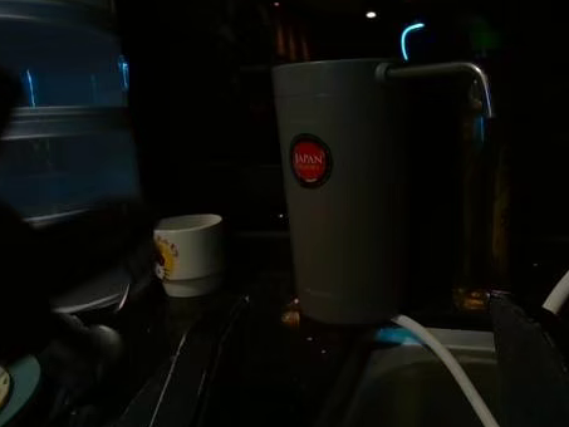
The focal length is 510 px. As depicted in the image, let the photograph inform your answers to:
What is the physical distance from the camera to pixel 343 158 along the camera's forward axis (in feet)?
1.497

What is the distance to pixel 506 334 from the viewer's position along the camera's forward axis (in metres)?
0.093

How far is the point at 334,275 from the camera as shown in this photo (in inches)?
19.16

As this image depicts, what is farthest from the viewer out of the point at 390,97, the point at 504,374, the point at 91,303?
the point at 91,303

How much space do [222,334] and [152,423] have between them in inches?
0.76

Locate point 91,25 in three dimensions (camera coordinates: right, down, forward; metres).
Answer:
(-0.202, -0.198, 0.561)

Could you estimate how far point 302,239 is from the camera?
501 mm

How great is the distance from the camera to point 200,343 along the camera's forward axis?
3.26 inches

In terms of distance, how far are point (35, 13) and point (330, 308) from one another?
1.300 ft

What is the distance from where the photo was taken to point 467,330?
485 millimetres

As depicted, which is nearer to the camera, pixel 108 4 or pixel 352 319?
pixel 352 319

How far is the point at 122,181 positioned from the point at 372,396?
0.365 m

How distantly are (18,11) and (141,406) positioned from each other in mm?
524

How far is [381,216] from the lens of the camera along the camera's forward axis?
0.472m

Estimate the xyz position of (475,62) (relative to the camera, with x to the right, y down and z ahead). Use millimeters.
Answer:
(140, -112, 366)

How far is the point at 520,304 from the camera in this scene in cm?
9.2

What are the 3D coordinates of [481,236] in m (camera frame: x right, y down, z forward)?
(0.198, 0.022, 0.494)

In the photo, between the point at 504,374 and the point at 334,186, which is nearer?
the point at 504,374

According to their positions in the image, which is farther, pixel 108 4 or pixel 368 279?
pixel 108 4

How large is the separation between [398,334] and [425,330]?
0.030 m

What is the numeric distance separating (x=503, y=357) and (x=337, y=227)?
0.380 meters

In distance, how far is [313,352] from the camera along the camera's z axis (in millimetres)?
449

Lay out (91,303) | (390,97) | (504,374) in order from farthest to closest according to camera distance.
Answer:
(91,303), (390,97), (504,374)
